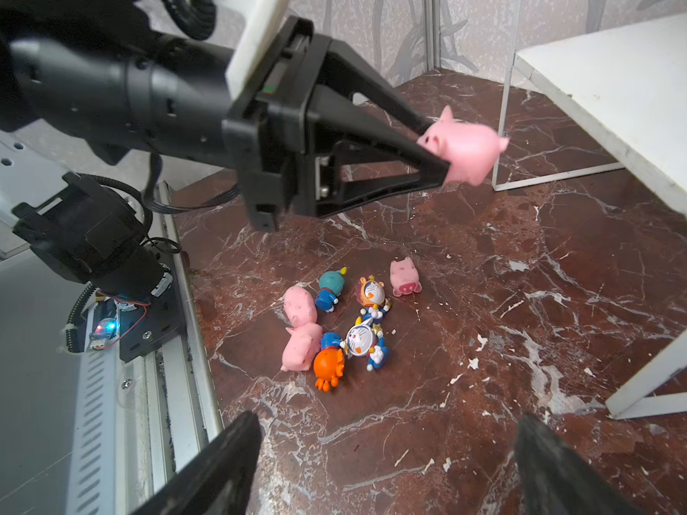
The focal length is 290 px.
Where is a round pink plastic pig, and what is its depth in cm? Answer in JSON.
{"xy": [468, 152], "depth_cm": 15.7}
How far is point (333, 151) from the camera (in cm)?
14.0
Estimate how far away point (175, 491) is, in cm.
6.3
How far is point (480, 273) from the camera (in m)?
0.336
